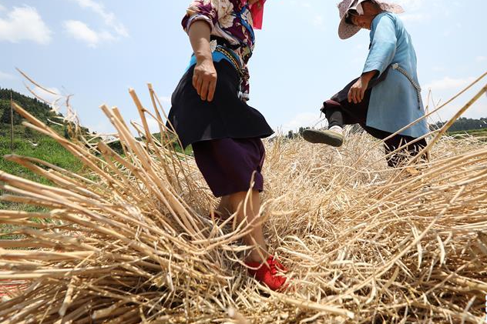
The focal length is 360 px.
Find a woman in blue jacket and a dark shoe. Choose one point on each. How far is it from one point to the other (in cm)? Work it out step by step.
Woman in blue jacket: pixel (377, 81), depth ≈ 200.5 cm
Dark shoe: pixel (324, 137), depth ≈ 183.6 cm
Gap in the image plane ≈ 45.5 cm
Depth gap = 200.5 - 183.6 = 16.9 cm
Distance = √(gap in the image plane² + depth gap²) = √(45.5² + 16.9²) = 48.5 cm
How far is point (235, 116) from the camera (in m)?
1.23
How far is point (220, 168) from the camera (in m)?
1.19
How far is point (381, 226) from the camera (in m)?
1.06
